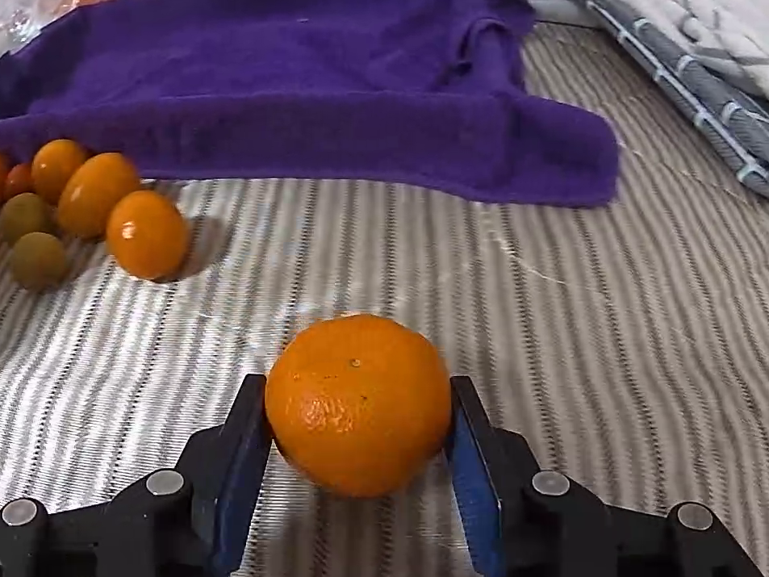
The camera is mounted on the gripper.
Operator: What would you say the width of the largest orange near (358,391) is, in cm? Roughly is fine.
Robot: About 4 centimeters.
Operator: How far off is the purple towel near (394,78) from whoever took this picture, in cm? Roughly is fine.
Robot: Somewhere near 26 centimeters.
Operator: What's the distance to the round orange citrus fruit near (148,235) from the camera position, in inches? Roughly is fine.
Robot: Looks like 7 inches.
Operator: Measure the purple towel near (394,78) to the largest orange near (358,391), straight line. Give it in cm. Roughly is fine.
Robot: roughly 21 centimeters
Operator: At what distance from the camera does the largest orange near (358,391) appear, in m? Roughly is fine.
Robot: Its depth is about 0.10 meters.
